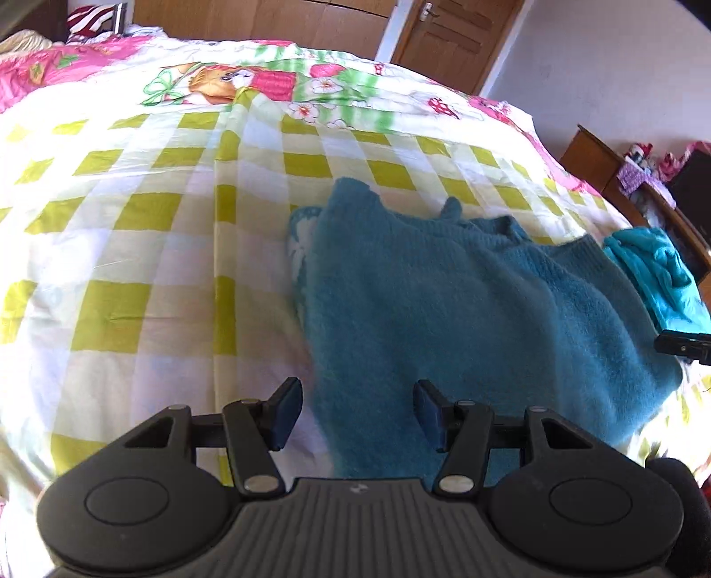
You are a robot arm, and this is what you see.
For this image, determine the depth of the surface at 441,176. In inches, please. Roughly 17.4 in from the viewpoint.
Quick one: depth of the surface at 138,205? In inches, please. The camera is 9.4 in from the surface at 138,205.
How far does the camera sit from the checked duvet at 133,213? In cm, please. Maybe 23.2 cm.
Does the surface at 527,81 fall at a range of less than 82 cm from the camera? No
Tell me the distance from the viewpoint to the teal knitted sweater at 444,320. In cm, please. Somewhere near 18.1 cm.
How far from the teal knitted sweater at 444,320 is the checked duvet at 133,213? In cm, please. Straight line: 26.5 cm.
